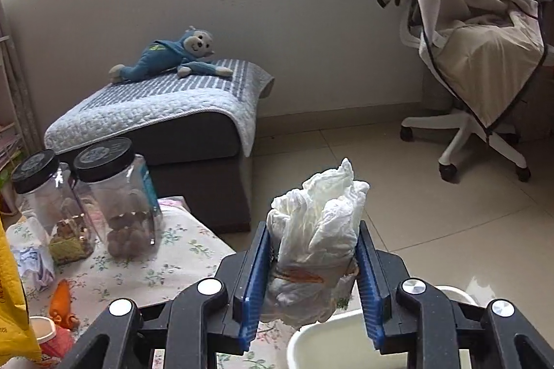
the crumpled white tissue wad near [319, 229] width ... 3 cm.
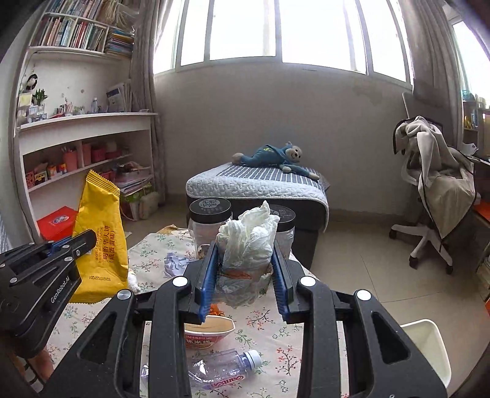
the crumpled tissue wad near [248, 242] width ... 3 cm.
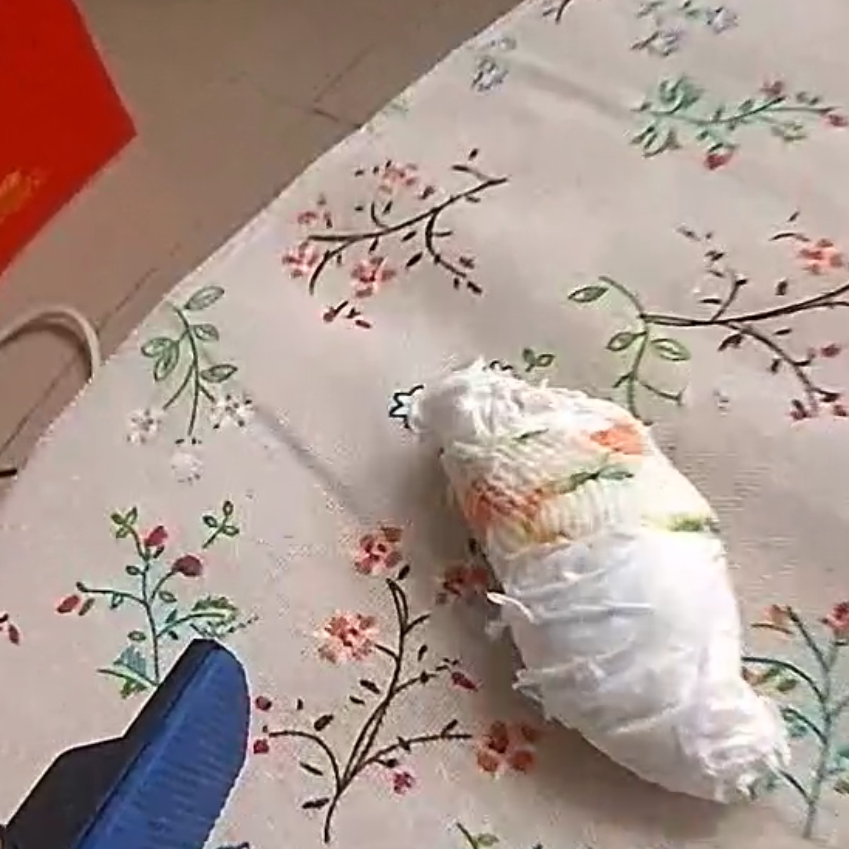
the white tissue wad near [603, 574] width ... 4 cm.
